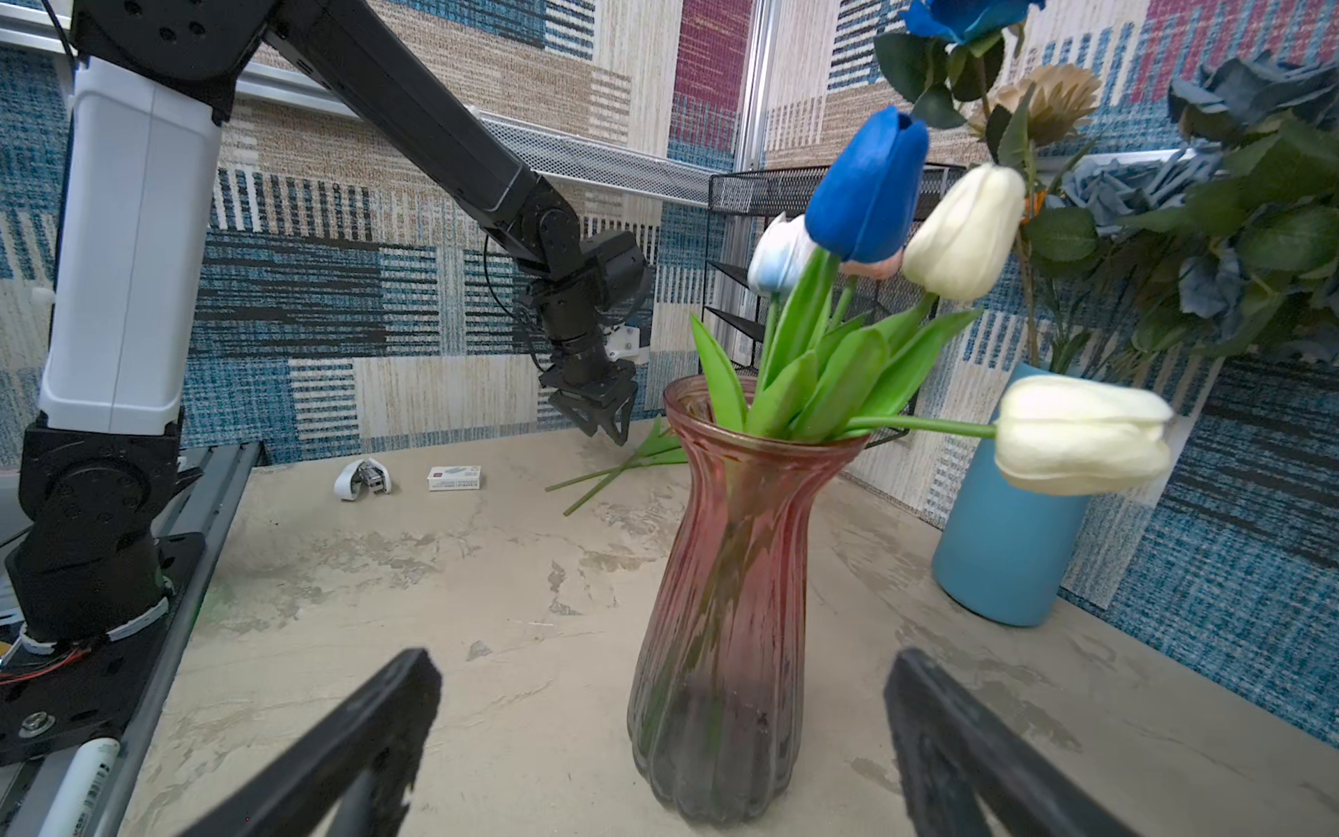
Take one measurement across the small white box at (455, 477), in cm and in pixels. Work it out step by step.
Physical size ≈ 6.1 cm
Edges: (427, 479), (480, 477)
Size in the image = sqrt((480 - 427)^2 + (479 - 477)^2) = 53 px
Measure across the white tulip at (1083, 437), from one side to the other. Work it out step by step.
Physical size ≈ 3.4 cm
Edges: (1081, 494), (1086, 380)
Size in the image = sqrt((1086 - 1081)^2 + (494 - 380)^2) = 114 px
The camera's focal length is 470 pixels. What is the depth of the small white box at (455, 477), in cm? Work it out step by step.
Distance = focal length * physical size / size in the image = 470 * 6.1 / 53 = 54.1 cm
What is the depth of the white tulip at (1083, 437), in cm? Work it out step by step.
Distance = focal length * physical size / size in the image = 470 * 3.4 / 114 = 14.0 cm
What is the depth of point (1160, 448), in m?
0.134
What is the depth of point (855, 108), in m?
0.672
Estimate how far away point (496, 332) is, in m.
0.731
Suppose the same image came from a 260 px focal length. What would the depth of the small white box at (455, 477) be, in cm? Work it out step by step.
Distance = focal length * physical size / size in the image = 260 * 6.1 / 53 = 29.9 cm
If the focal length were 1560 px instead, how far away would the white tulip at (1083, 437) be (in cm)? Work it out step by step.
Distance = focal length * physical size / size in the image = 1560 * 3.4 / 114 = 46.5 cm
